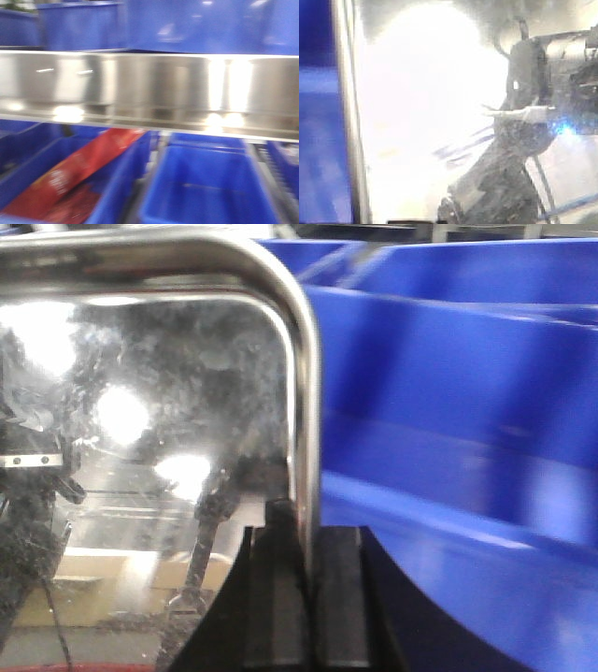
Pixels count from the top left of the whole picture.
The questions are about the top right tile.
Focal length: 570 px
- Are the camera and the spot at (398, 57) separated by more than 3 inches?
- yes
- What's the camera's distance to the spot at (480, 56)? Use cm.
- about 16.8 centimeters
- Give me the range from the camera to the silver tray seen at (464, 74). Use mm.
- about 166 millimeters
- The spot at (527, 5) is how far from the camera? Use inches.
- about 6.7 inches
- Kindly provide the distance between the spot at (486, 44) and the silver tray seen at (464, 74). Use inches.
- about 0.4 inches
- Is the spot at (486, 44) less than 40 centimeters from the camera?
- yes
